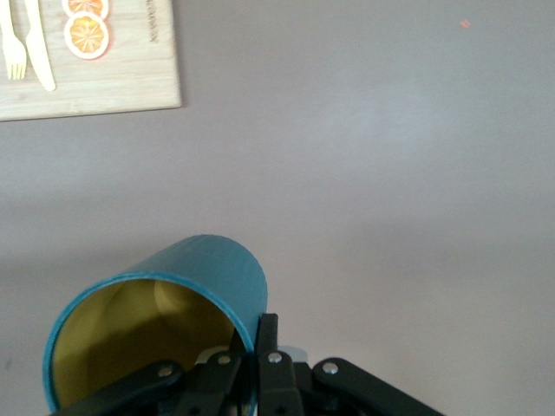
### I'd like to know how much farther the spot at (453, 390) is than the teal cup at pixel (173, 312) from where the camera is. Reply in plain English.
From the camera, the spot at (453, 390) is more distant than the teal cup at pixel (173, 312) by 12.5 inches.

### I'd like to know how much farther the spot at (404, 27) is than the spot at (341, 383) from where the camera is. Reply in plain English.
From the camera, the spot at (404, 27) is more distant than the spot at (341, 383) by 14.5 inches.

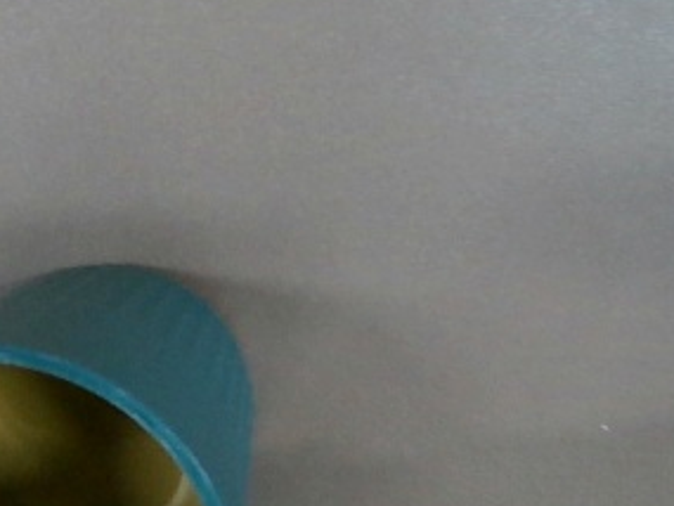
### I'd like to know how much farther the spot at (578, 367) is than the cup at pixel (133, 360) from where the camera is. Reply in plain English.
From the camera, the spot at (578, 367) is more distant than the cup at pixel (133, 360) by 3.4 inches.

